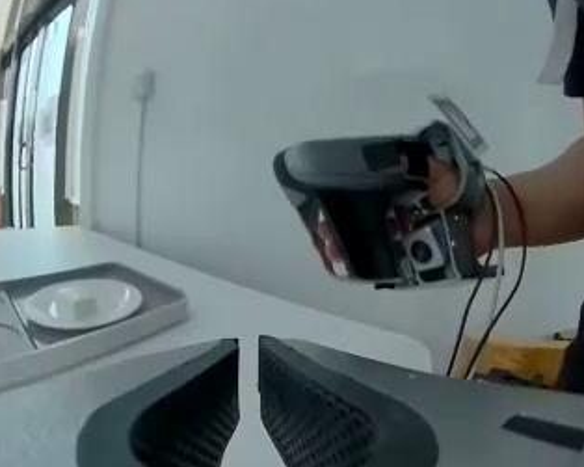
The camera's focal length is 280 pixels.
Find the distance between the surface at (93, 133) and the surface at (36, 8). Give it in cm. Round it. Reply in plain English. The surface at (36, 8) lies at a distance from the surface at (93, 133) of about 233 cm.
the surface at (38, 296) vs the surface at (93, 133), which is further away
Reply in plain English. As for the surface at (38, 296) and the surface at (93, 133), the farther away is the surface at (93, 133).
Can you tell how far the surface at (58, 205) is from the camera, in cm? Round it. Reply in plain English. The camera is separated from the surface at (58, 205) by 153 cm.
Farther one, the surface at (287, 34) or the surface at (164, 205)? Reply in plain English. Between the surface at (287, 34) and the surface at (164, 205), the greater distance from the camera belongs to the surface at (164, 205).
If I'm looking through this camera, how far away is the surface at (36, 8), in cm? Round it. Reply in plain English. From the viewpoint of this photo, the surface at (36, 8) is 142 cm away.
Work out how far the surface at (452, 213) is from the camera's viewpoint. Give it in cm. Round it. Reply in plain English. The surface at (452, 213) lies at roughly 18 cm from the camera.
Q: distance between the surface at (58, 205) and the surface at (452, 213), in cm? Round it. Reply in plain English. The vector from the surface at (58, 205) to the surface at (452, 213) has a length of 218 cm.
